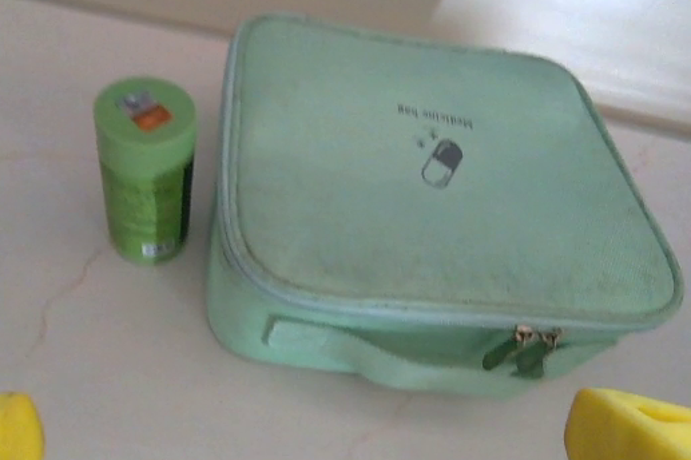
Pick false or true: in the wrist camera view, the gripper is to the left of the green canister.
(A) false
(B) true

(A) false

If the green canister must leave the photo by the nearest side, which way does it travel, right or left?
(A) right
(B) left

(B) left

